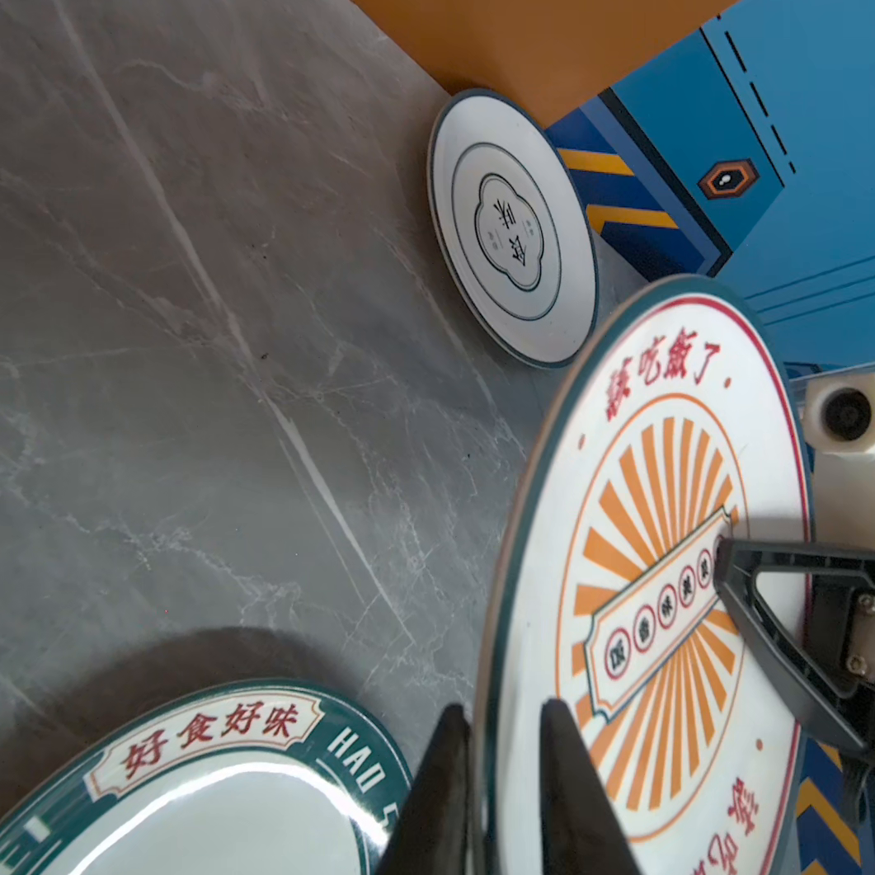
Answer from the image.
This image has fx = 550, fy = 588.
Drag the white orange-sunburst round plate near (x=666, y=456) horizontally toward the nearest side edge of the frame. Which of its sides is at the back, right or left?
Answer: Left.
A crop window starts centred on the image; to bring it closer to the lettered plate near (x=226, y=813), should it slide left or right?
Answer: Left.
